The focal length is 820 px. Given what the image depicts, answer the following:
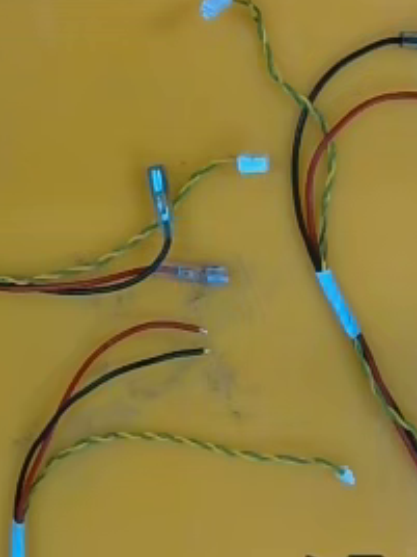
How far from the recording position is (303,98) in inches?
9.33

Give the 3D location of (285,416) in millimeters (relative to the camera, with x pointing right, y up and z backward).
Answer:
(24, -43, -273)

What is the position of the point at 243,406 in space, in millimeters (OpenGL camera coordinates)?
(11, -40, -271)

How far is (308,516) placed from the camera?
286mm

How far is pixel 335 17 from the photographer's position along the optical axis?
0.764 ft

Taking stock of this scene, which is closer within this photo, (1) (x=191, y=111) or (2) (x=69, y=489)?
(1) (x=191, y=111)

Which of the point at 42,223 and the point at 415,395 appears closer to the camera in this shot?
the point at 42,223

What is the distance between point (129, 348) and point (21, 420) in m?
0.04

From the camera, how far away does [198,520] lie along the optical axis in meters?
0.28

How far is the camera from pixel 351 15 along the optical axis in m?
0.23

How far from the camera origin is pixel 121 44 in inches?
8.99

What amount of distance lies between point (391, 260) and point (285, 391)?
0.05 meters

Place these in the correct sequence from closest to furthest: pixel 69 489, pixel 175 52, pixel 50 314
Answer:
1. pixel 175 52
2. pixel 50 314
3. pixel 69 489

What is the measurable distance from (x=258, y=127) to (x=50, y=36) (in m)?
0.07

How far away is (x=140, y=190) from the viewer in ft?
0.80

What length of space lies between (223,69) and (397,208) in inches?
2.69

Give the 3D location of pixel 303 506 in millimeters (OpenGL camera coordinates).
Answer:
(31, -74, -285)

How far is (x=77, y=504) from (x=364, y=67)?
6.52 inches

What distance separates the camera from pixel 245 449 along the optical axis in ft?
0.91

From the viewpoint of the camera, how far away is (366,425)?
0.28 metres

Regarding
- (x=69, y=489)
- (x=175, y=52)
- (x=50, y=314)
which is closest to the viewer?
(x=175, y=52)
